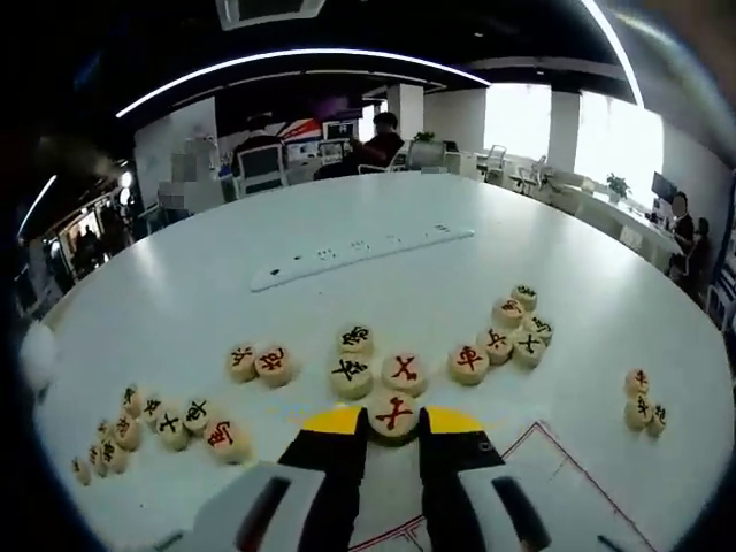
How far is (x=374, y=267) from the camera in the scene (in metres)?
0.250

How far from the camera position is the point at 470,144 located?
4322 mm

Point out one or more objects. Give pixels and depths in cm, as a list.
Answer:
- white power strip (362, 253): 27.5 cm
- white counter (230, 276): 24.4 cm
- chessboard (552, 454): 9.1 cm

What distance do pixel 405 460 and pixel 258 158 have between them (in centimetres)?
250.8

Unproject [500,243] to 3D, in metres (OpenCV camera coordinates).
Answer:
(0.161, -0.077, 0.306)

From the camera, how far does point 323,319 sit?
0.187 metres

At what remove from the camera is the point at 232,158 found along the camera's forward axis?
1706 millimetres

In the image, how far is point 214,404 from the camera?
0.379ft

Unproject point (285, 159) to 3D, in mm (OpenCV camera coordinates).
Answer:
(-1000, -1393, 1985)

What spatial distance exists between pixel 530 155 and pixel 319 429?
5053mm

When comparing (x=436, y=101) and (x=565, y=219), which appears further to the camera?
(x=436, y=101)

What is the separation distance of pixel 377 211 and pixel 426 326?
28.8cm

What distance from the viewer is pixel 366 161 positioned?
6.301ft

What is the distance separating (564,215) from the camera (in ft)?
1.592

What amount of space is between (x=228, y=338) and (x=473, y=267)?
24.8cm

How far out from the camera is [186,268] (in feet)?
0.886

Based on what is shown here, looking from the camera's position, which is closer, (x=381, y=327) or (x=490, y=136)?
(x=381, y=327)

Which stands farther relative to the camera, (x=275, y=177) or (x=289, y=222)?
(x=275, y=177)
